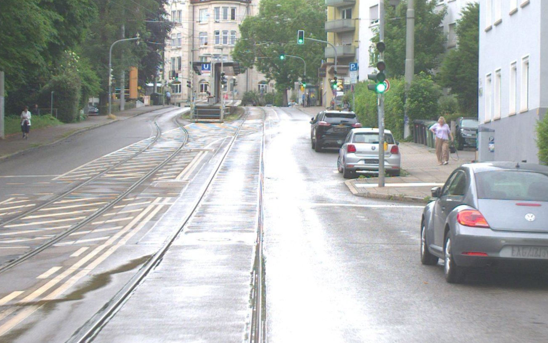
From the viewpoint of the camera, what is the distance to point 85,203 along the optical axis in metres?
32.1

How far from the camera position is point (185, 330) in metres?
12.6

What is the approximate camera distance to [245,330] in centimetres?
1252

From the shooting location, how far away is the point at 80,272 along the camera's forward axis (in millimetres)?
18288

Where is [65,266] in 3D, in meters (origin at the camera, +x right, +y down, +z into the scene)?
(-2.74, 1.24, 18.94)

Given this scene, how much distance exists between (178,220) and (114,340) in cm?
1550

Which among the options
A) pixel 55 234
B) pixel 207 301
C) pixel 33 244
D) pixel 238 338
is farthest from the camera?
pixel 55 234

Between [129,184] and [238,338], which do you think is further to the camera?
[129,184]

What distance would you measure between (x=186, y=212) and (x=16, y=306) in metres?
15.2

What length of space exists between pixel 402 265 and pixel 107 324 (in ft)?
24.1

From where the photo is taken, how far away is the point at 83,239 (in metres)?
23.7

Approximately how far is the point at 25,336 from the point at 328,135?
45994mm

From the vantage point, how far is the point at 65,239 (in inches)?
940

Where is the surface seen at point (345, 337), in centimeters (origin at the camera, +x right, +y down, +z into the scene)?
(62, 141, 1239)

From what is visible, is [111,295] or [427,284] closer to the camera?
[111,295]

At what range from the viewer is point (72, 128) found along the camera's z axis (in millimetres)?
78405

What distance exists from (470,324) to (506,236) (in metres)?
3.64

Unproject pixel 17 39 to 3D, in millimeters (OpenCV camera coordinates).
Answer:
(-9974, -5087, 55925)

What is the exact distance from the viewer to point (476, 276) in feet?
56.8

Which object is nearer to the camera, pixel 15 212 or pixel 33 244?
pixel 33 244

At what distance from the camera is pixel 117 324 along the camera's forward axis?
1296 centimetres

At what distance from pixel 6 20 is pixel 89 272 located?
3847cm

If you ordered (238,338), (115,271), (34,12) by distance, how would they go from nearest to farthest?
(238,338)
(115,271)
(34,12)
